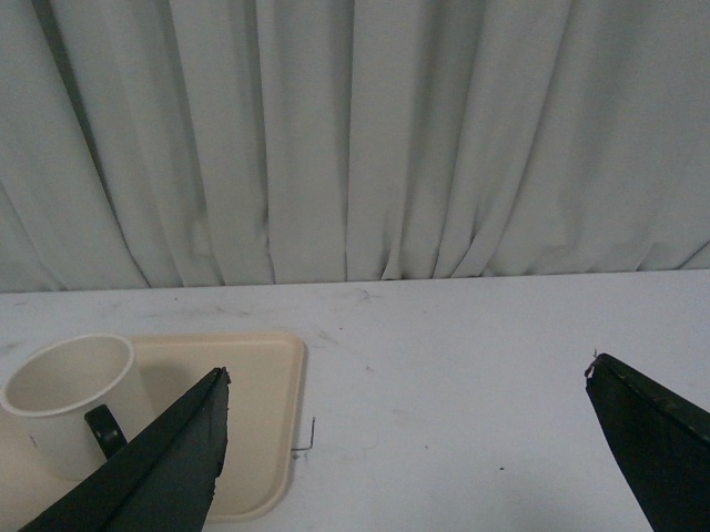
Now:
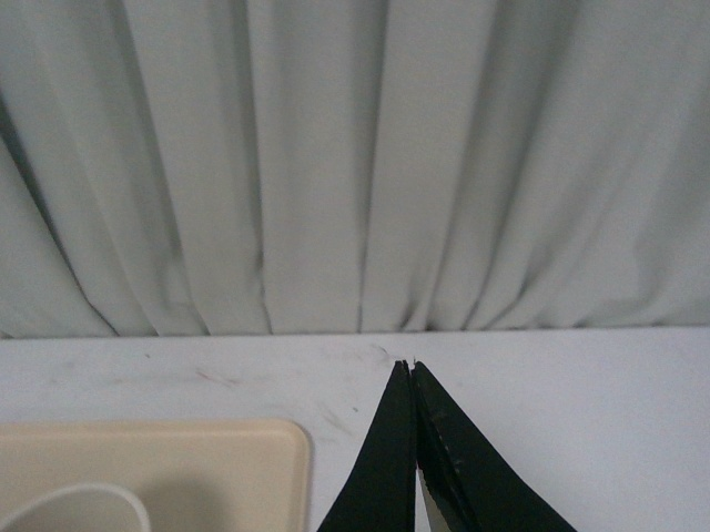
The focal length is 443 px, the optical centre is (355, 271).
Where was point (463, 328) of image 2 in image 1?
[430, 276]
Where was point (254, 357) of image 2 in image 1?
[261, 298]
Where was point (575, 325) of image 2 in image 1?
[523, 273]
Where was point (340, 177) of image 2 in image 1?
[324, 145]
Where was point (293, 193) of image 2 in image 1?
[290, 157]
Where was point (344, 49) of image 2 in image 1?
[323, 49]
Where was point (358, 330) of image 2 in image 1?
[345, 279]
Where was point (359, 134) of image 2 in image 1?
[337, 111]
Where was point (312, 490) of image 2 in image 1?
[306, 377]
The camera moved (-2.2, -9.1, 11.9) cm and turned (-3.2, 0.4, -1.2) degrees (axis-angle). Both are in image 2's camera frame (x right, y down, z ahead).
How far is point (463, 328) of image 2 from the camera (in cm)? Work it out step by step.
In image 1: (430, 276)
Lens distortion: small
With the camera's turn undone = (430, 276) rotated by (3.2, -0.4, 1.2) degrees = (427, 253)
Disparity in y = 253 − 328 = -75 px
Pixels from centre = 253 − 271 = -18 px
Depth = (focal length × move down − pixels from centre × move ahead) / disparity = (443 × (-9.1) − (-18) × 11.9) / (-75) = (-4031.3 − (-214.2)) / (-75) = -3817.1 / (-75) = 50.9 cm
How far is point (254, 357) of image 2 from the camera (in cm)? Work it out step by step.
In image 1: (261, 298)
Lens distortion: small
With the camera's turn undone = (261, 298) rotated by (3.2, -0.4, 1.2) degrees = (258, 271)
Disparity in y = 271 − 357 = -86 px
Pixels from centre = 271 − 271 = 0 px
Depth = (focal length × move down − pixels from centre × move ahead) / disparity = (443 × (-9.1) − 0 × 11.9) / (-86) = (-4031.3 − 0) / (-86) = -4031.3 / (-86) = 46.9 cm
